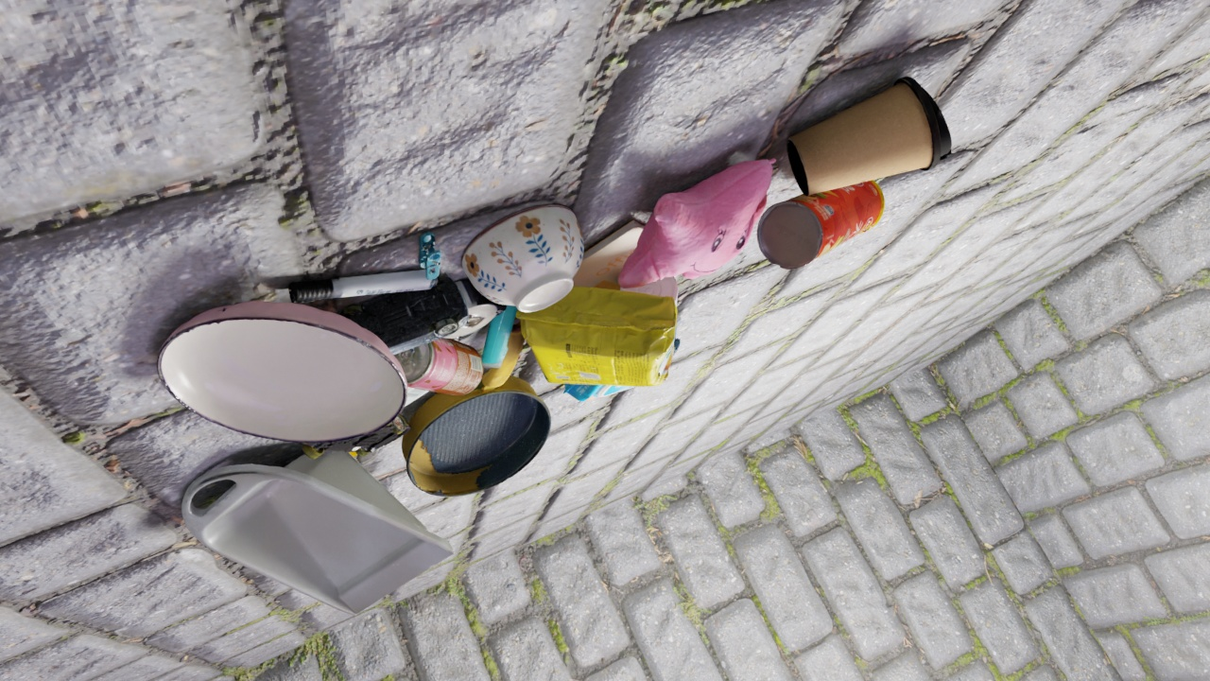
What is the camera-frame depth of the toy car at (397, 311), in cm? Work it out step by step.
Opposite edges: (351, 320), (461, 285)
Physical size across the line of sight: about 10.2 cm
Size in pixels = sqrt((461 - 351)^2 + (320 - 285)^2) = 115 px
Focal length: about 870 px
Distance = focal length * physical size / size in pixels = 870 * 10.2 / 115 = 77.2 cm
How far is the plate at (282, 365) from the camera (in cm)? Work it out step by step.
Opposite edges: (161, 348), (407, 391)
Physical size across the line of sight: about 20.4 cm
Size in pixels = sqrt((407 - 161)^2 + (391 - 348)^2) = 250 px
Distance = focal length * physical size / size in pixels = 870 * 20.4 / 250 = 71.0 cm
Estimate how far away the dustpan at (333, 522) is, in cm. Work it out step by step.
Opposite edges: (210, 470), (427, 570)
Physical size across the line of sight: about 28.5 cm
Size in pixels = sqrt((427 - 210)^2 + (570 - 470)^2) = 239 px
Distance = focal length * physical size / size in pixels = 870 * 28.5 / 239 = 103.7 cm
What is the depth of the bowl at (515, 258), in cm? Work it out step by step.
Opposite edges: (461, 258), (582, 258)
Physical size across the line of sight: about 10.9 cm
Size in pixels = 582 - 461 = 121 px
Distance = focal length * physical size / size in pixels = 870 * 10.9 / 121 = 78.4 cm
